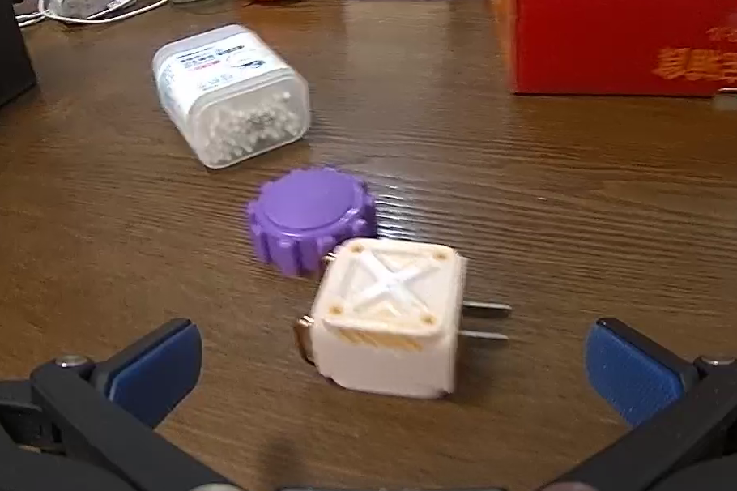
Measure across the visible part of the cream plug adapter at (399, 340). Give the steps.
True size ~ 5.0 cm
Endpoints: (393, 395), (412, 242)
Size in pixels = sqrt((412 - 393)**2 + (395 - 242)**2) = 154 px
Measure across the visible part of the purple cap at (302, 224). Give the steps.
True size ~ 5.2 cm
Endpoints: (253, 247), (370, 193)
Size in pixels = sqrt((370 - 253)**2 + (247 - 193)**2) = 129 px
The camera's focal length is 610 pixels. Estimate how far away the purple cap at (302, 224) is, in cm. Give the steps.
Depth = focal length * true size / size in pixels = 610 * 5.2 / 129 = 24.6 cm
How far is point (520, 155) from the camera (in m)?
0.30
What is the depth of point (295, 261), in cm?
23.1
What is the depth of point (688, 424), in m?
0.07
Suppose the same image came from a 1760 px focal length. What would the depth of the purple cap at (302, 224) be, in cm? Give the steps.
Depth = focal length * true size / size in pixels = 1760 * 5.2 / 129 = 70.9 cm
